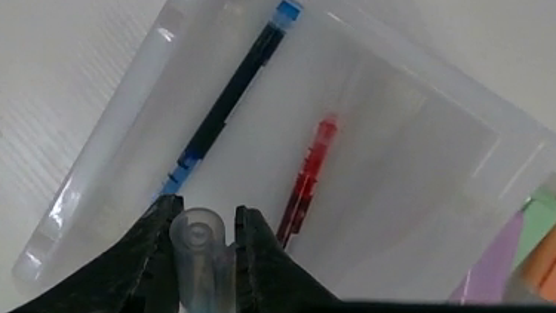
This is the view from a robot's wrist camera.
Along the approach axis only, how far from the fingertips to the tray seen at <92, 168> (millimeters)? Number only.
34
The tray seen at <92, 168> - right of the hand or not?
No
